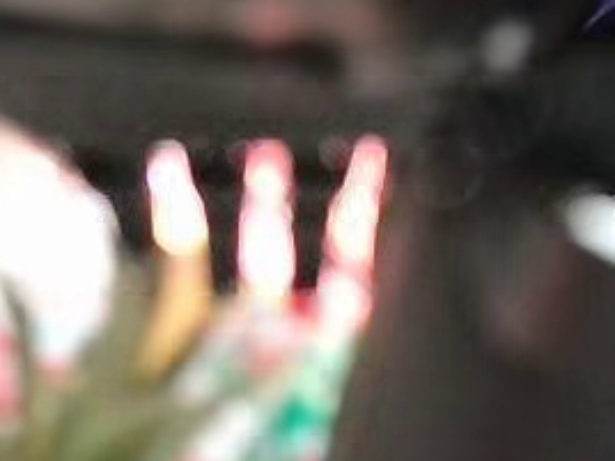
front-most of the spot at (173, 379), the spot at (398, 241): the spot at (398, 241)
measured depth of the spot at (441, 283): 6.2 centimeters
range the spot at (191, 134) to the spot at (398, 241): 2.2 centimeters
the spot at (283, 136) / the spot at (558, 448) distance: 3.8 centimeters
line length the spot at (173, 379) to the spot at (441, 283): 11.6 centimeters
